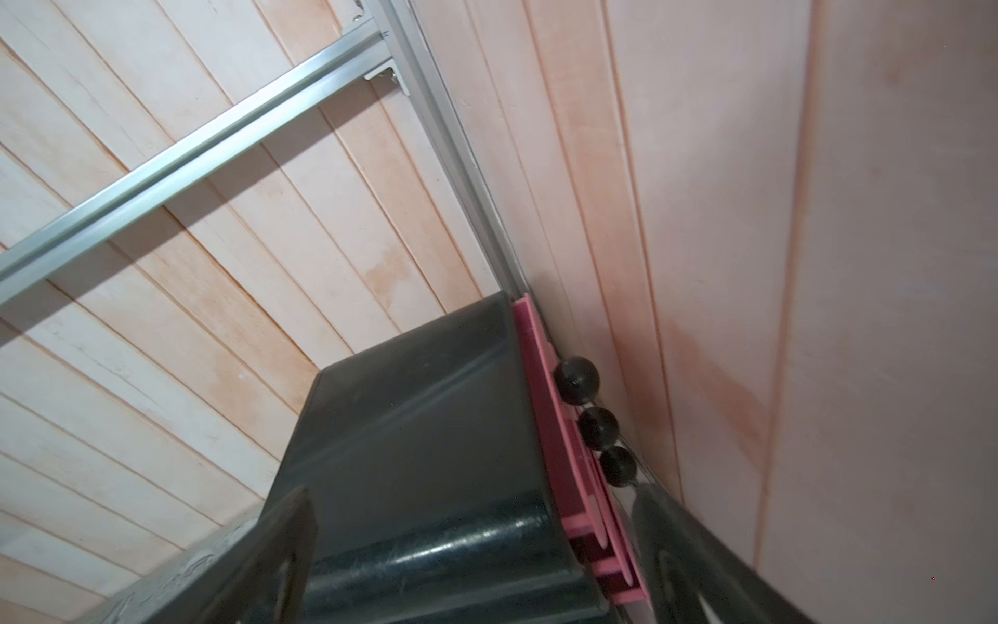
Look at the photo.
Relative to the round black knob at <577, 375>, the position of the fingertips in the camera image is lower.
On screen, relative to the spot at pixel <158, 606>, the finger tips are higher.
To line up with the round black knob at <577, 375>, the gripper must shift right.
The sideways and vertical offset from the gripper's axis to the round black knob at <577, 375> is 63 mm to the right and 52 mm down.
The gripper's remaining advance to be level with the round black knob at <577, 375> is 124 mm.
